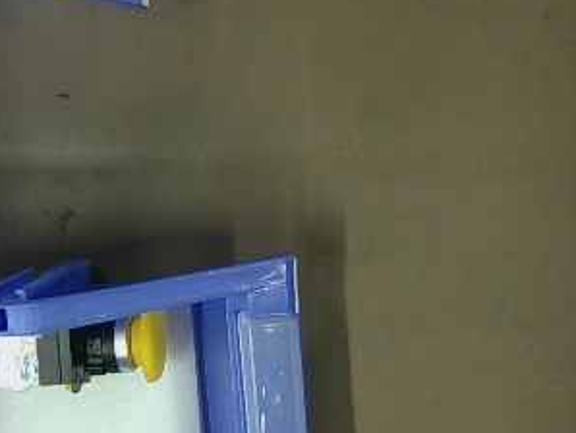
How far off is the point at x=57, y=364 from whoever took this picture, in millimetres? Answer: 393 millimetres
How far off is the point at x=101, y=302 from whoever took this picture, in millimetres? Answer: 337 millimetres
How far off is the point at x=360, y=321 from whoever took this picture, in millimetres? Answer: 456 millimetres
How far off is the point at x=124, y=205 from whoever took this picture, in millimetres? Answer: 451 millimetres
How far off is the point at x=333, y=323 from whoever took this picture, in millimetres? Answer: 456 millimetres
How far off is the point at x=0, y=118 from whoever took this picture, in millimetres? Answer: 447 millimetres
